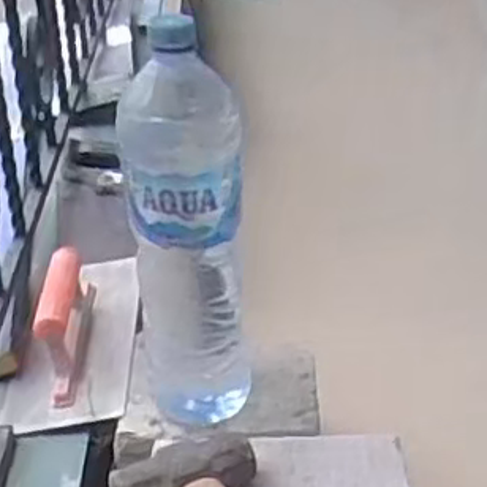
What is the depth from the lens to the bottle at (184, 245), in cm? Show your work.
Edge pixels: (173, 15), (192, 426)
True size parallel to the image plane ~ 31.2 cm
Apparent size = sqrt((192 - 173)**2 + (426 - 15)**2) = 411 px
Focal length ~ 960 px
Distance from the camera = focal length * true size / apparent size = 960 * 31.2 / 411 = 72.9 cm
